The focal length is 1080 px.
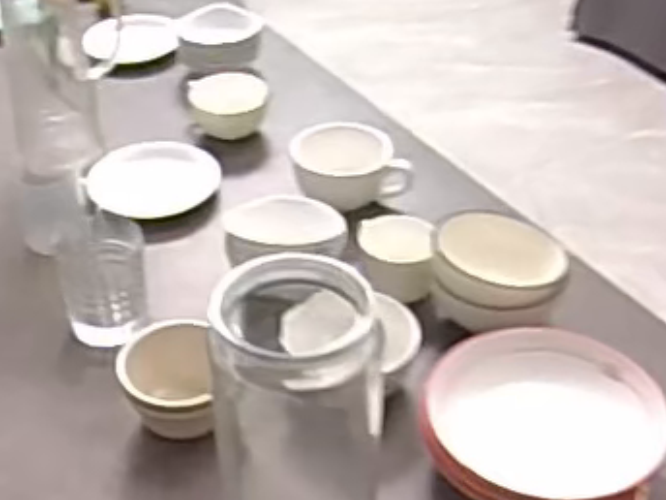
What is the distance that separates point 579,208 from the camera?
259.9 centimetres

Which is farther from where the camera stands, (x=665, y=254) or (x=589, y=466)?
(x=665, y=254)

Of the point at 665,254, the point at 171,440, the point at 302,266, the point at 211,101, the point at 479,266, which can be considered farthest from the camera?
the point at 665,254

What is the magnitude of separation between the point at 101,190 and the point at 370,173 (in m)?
0.28

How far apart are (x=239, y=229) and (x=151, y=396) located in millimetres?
210

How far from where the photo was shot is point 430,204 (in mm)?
1103

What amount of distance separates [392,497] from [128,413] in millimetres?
229

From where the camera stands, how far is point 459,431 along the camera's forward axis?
827 mm

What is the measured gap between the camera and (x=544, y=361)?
0.89m

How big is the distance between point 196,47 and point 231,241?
413 mm

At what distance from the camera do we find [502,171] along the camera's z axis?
2706mm

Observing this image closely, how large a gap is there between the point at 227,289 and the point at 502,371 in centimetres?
31.1

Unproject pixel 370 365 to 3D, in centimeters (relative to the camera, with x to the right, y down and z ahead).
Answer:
(2.2, 6.9, 64.6)

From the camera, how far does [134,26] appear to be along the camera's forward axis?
4.364ft

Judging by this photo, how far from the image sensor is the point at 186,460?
33.70 inches

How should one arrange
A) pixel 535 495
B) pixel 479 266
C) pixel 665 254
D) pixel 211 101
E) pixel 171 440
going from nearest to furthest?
pixel 535 495 < pixel 171 440 < pixel 479 266 < pixel 211 101 < pixel 665 254

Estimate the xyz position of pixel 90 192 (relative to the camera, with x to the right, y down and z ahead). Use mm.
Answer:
(-254, -60, 1109)

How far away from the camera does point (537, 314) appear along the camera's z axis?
0.98 metres

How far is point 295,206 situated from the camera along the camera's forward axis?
1.03 metres

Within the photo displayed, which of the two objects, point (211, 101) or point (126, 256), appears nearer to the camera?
point (126, 256)

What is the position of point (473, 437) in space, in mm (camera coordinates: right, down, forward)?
(105, 141, 825)

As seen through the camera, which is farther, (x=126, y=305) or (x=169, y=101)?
(x=169, y=101)

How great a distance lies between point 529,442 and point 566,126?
6.619 ft
